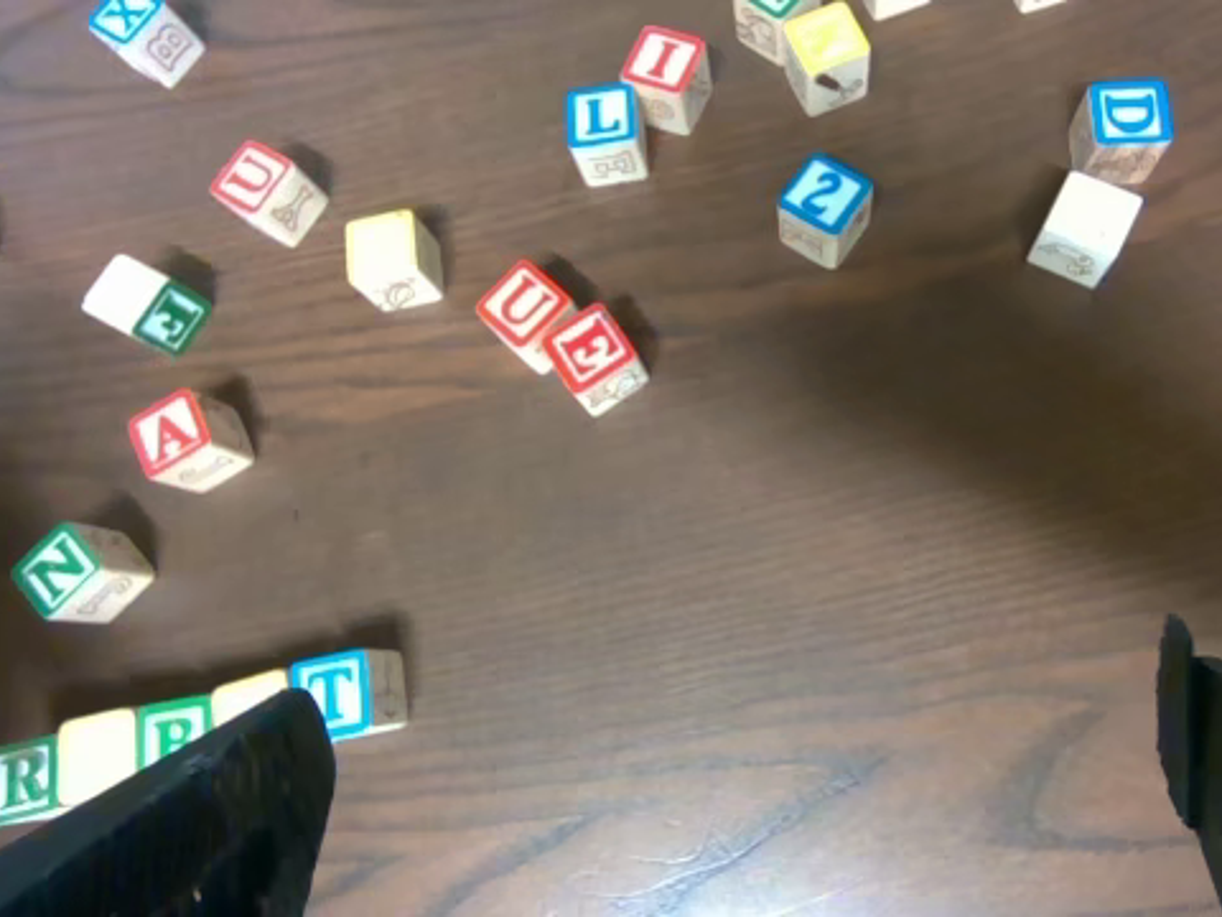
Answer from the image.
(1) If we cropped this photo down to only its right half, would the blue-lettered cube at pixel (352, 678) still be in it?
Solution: no
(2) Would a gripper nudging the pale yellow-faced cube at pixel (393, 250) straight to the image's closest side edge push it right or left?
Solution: left
